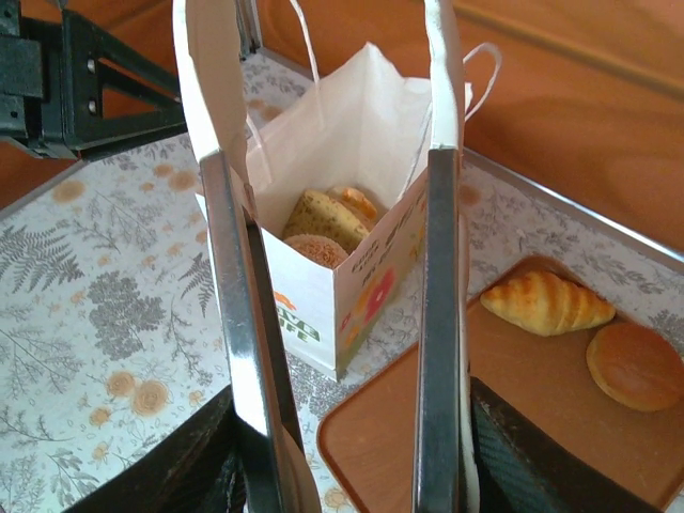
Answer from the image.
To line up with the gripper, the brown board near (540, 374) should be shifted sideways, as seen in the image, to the left.
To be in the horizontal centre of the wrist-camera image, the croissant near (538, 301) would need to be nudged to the left.
